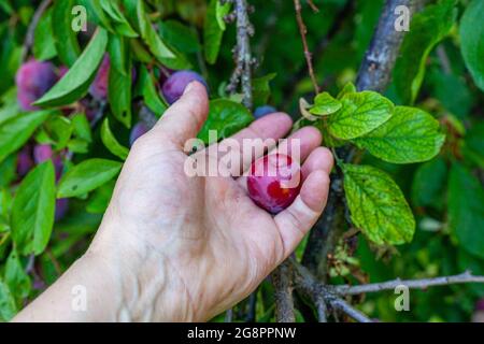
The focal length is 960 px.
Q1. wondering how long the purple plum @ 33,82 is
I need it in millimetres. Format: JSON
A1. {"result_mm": 42}

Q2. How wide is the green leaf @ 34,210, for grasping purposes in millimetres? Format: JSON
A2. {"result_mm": 32}

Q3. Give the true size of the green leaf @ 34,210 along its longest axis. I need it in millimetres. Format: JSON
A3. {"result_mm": 72}

